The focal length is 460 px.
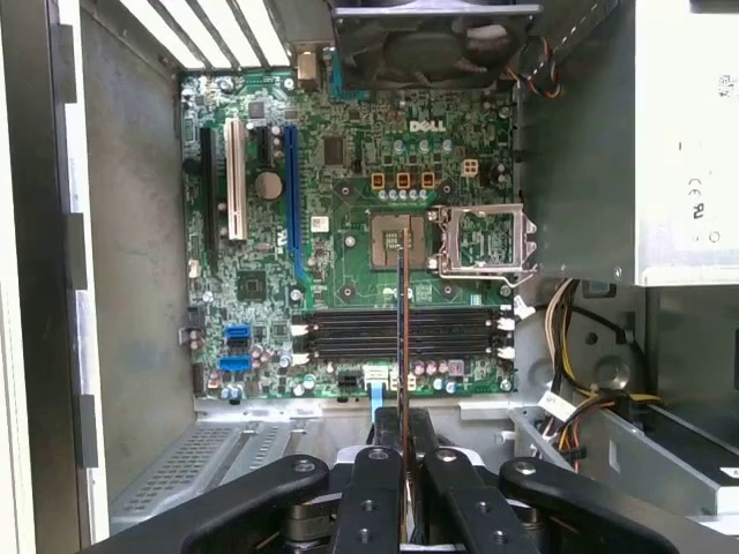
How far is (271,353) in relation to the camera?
1.137 feet

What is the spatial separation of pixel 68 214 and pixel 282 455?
7.49 inches

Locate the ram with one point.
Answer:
[401, 335]

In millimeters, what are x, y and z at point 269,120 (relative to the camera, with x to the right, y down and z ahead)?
(-74, -119, 336)

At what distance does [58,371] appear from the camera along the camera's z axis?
0.189 metres

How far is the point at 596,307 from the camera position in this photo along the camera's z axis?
35.5cm

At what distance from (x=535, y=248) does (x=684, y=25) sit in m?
0.149

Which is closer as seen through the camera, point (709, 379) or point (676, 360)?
point (709, 379)

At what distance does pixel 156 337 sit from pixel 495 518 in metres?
0.270

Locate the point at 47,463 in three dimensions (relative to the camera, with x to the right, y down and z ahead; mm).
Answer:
(-136, 77, 190)

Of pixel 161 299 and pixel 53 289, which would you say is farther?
pixel 161 299

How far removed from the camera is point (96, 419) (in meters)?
0.195

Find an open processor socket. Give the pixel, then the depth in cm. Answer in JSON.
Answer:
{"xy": [485, 241], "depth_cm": 34.1}

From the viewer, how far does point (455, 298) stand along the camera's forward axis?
34.4cm

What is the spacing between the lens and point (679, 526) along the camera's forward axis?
84 mm

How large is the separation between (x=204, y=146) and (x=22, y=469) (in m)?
0.228

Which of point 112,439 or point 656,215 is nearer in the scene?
point 656,215

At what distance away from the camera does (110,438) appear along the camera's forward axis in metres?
0.246

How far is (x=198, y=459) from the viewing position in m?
0.292
